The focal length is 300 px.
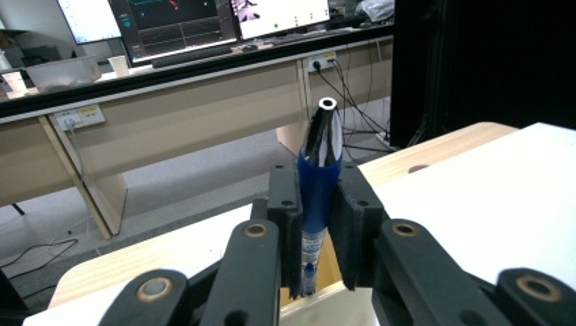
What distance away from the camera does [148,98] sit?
1.383 meters

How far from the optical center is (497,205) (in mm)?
356

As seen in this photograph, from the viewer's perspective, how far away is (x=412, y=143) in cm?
151.8

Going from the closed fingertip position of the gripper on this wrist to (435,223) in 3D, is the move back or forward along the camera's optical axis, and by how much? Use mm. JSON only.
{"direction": "forward", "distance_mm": 231}

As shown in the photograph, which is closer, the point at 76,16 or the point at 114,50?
the point at 76,16

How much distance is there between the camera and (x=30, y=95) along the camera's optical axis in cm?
84.9

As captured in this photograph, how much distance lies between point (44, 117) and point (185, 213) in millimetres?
777

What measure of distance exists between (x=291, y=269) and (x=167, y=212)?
69.69 inches

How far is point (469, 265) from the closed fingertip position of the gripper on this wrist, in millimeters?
260

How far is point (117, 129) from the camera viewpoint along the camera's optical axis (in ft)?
4.562

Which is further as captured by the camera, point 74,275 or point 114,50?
point 114,50

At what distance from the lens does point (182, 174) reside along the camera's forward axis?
82.25 inches

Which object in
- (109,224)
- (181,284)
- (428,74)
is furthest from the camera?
(109,224)

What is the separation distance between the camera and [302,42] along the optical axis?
1.046m

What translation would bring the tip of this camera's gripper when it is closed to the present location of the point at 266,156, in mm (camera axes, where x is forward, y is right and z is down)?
(2031, -159, -54)

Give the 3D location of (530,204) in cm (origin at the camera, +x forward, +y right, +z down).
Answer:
(34.9, 29.0, 4.9)

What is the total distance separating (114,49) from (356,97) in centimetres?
364.0

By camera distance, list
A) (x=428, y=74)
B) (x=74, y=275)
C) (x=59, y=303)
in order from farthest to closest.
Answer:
1. (x=428, y=74)
2. (x=74, y=275)
3. (x=59, y=303)

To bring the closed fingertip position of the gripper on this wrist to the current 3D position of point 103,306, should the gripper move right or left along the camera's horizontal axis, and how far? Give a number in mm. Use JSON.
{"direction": "left", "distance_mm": 205}

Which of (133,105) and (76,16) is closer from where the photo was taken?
(133,105)

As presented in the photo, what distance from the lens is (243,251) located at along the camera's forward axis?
0.206 feet

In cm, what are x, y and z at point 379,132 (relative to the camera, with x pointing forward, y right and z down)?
(206.2, 64.4, -21.6)

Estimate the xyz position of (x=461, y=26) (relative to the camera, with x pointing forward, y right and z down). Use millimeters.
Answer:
(1188, 705, -556)

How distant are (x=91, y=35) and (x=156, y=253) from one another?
423.5 cm

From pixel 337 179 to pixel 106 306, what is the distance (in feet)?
1.103

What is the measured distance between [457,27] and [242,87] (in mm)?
993

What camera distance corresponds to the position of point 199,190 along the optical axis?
1853mm
